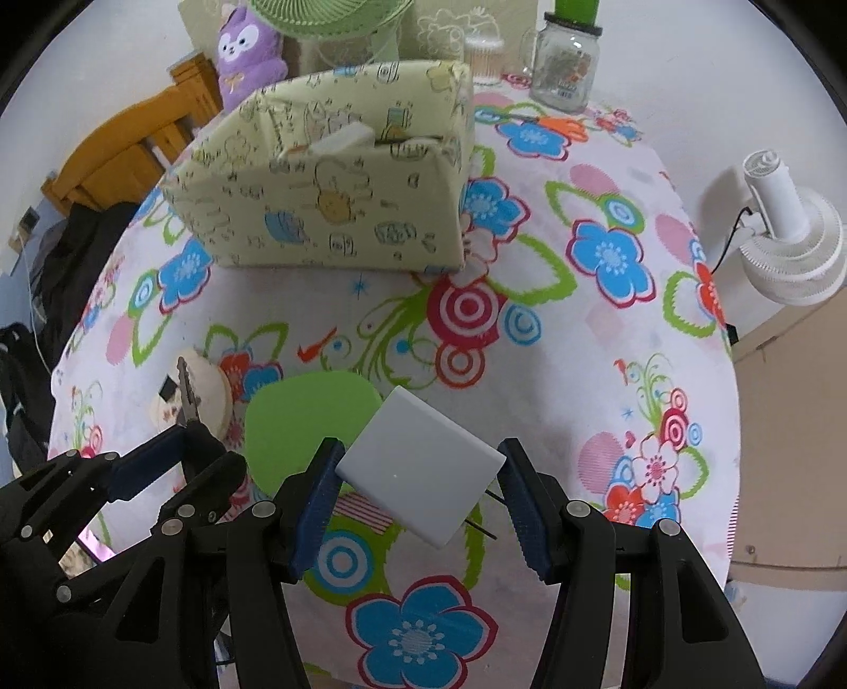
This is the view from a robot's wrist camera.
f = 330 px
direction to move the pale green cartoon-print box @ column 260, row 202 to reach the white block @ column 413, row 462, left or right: right
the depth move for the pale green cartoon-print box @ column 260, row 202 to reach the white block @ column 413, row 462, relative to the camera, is closer
